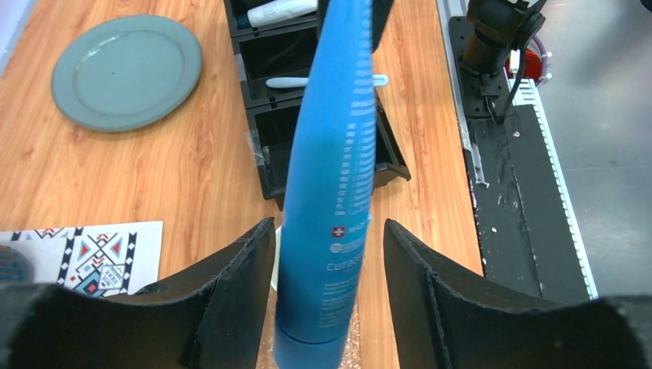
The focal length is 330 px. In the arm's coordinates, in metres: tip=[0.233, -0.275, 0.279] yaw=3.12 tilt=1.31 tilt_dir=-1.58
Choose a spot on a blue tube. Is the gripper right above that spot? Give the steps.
Blue tube: pixel (327, 205)
Going straight down, the gripper lands at: (328, 226)
Gap right in the image ~ 0.003 m
Gap up in the image ~ -0.013 m (measured parallel to the ground, though from here the point appears above the landing spot)
Image right, in the arm's axes = (cos(yaw), sin(yaw)) = (cos(3.12), sin(3.12)) = (-1.000, 0.022)
Image up, in the arm's axes = (-sin(yaw), cos(yaw)) = (-0.022, -1.000)
Move = gap right * image right + gap up * image up = 0.003 * (-1.000, 0.022) + (-0.013) * (-0.022, -1.000) = (-0.003, 0.013) m
Target = tip + move = (0.233, -0.275) + (-0.003, 0.013) = (0.230, -0.262) m
Length of the move = sqrt((-0.003)**2 + 0.013**2) = 0.013 m
Lined up (within 0.02 m)? 0.013 < 0.02, so yes
